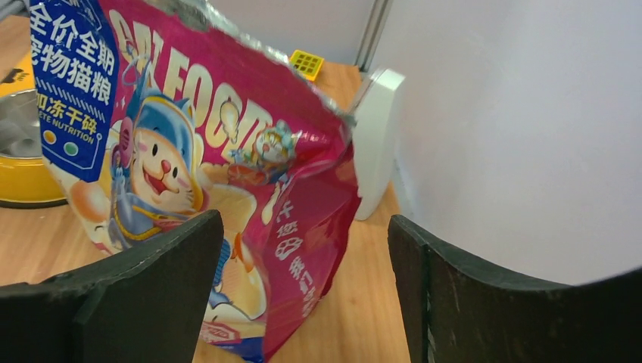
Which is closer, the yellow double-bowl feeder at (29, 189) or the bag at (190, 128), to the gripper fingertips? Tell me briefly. My pick is the bag.
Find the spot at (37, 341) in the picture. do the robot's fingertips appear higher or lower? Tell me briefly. In the picture, the robot's fingertips appear higher than the spot at (37, 341).
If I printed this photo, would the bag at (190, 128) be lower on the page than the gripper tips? No.
